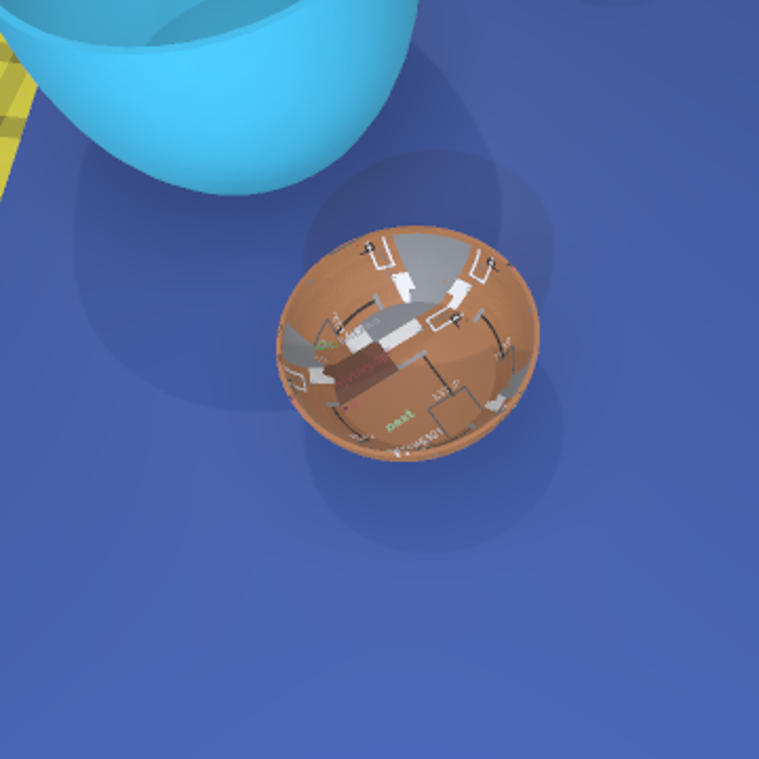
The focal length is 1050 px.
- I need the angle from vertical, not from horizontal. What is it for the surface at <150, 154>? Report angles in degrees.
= 12
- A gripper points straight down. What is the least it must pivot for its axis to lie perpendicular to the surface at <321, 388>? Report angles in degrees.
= 52
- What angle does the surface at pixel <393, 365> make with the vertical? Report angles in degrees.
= 90
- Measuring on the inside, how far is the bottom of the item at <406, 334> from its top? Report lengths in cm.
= 2.5
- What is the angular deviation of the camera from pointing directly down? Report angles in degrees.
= 28
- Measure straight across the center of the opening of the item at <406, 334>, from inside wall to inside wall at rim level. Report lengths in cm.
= 8.1
